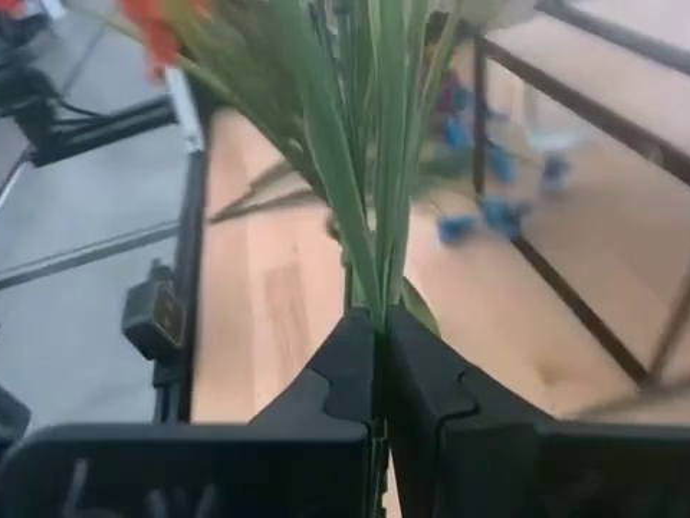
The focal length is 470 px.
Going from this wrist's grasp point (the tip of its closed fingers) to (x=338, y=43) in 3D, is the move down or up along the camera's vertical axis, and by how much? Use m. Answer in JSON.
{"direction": "up", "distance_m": 0.066}

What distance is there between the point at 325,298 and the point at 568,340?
179 mm

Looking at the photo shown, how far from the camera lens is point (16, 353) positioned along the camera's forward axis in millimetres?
1602

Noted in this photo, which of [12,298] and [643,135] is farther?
[12,298]

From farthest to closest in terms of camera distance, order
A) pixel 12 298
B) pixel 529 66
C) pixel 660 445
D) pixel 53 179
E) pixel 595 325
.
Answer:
pixel 53 179, pixel 12 298, pixel 595 325, pixel 529 66, pixel 660 445

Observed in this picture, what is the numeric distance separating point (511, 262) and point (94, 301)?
1.715m

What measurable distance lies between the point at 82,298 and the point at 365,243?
6.255ft

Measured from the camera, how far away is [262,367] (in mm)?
348

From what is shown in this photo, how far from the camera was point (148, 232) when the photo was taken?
1935mm

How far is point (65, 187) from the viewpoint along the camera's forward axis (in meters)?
2.412

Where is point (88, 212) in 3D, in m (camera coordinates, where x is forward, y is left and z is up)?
(2.177, 1.237, 0.226)

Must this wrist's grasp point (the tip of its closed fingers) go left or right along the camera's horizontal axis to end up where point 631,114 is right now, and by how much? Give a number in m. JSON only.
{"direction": "right", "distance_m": 0.128}

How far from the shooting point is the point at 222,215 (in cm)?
49.7

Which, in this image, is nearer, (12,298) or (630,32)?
(630,32)

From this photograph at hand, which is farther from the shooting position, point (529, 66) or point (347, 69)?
point (529, 66)

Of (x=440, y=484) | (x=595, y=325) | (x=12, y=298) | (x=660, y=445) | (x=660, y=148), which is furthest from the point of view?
(x=12, y=298)

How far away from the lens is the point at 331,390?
0.225 feet

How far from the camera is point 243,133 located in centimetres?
61.5

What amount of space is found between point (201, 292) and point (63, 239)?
6.565 feet

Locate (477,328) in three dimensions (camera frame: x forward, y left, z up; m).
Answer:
(0.331, -0.093, -0.049)

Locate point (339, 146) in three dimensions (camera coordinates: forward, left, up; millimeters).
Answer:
(104, 1, 25)

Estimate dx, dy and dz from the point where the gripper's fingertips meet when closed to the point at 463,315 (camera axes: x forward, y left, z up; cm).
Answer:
(23.1, -8.0, -2.3)

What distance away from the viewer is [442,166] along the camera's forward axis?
1.437 ft

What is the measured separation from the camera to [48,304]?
1753mm

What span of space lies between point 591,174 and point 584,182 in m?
0.011

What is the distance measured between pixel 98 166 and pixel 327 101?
2.800 metres

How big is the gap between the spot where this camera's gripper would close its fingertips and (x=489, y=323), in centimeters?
24.4
